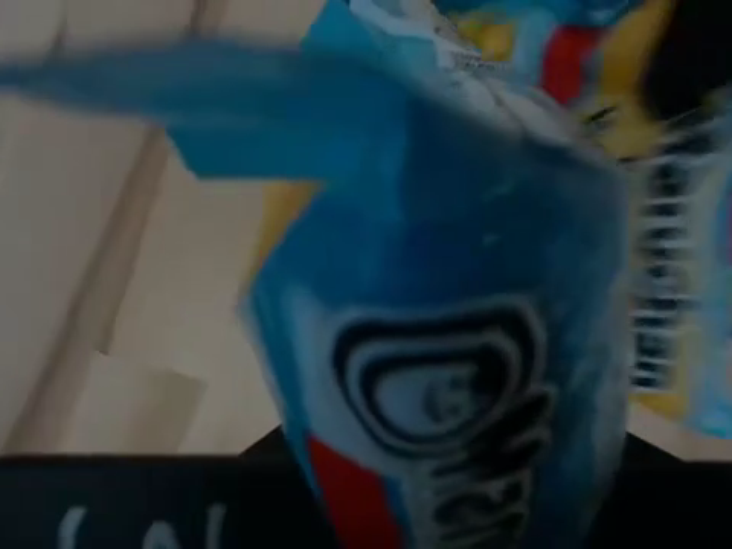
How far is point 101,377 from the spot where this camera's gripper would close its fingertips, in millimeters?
159

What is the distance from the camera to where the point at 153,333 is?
0.680ft

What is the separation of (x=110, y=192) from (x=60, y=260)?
0.03m

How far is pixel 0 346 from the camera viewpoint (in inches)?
7.65

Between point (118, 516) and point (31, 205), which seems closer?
point (118, 516)

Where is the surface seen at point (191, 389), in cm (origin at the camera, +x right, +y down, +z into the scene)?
(-7.6, 5.0, 21.7)

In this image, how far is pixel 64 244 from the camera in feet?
0.63

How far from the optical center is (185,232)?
0.20 m

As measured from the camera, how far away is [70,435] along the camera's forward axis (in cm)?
20.8

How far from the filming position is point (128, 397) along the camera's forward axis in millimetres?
211

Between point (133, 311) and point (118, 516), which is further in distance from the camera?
point (133, 311)

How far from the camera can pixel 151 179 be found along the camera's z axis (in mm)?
194

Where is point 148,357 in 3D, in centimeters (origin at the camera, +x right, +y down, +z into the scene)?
(-9.0, 3.5, 20.9)

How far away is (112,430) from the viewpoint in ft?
0.70

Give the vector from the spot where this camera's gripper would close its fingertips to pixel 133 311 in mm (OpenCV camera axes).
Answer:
(-109, -5, 95)

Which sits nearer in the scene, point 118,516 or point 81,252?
point 118,516

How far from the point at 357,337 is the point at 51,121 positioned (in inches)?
7.41

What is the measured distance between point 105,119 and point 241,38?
0.06 m

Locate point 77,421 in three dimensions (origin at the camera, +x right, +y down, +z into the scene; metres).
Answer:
(-0.119, 0.061, 0.208)

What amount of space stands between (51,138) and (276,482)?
0.637 ft

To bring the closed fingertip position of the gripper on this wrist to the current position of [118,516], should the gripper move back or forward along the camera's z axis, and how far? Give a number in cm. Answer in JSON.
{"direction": "back", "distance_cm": 7.4}

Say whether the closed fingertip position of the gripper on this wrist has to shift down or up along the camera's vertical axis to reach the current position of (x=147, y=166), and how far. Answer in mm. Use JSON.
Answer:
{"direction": "up", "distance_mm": 61}

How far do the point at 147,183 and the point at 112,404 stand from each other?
9.4 centimetres

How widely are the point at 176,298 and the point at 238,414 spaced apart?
2.37 inches

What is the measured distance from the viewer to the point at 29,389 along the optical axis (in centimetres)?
20.0
